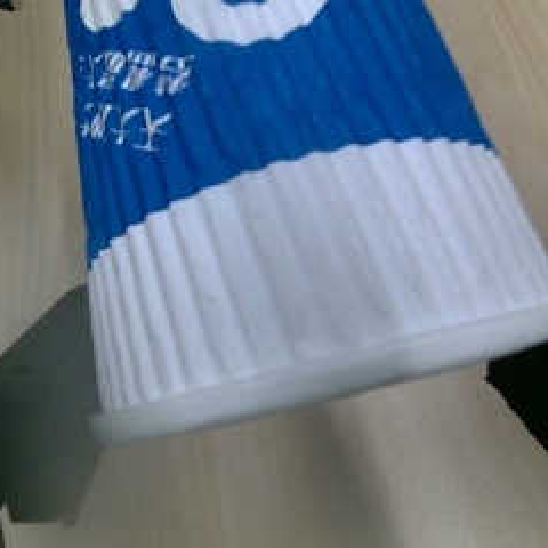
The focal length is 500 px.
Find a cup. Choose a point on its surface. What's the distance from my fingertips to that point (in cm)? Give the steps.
Where the fingertips would meet: pixel (305, 302), depth ~ 11.2 cm
Cup: pixel (297, 250), depth ~ 5.5 cm
Forward = object depth - fingertip depth = 5.5 - 11.2 = -5.7 cm
Right of the fingertips ~ -0.5 cm
Down from the fingertips ~ -0.9 cm
Total distance = sqrt(forward**2 + right**2 + down**2) = sqrt((-5.7)**2 + (-0.5)**2 + (-0.9)**2) = 5.8 cm
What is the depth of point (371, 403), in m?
0.159
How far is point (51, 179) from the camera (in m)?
0.192
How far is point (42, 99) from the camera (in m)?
0.208
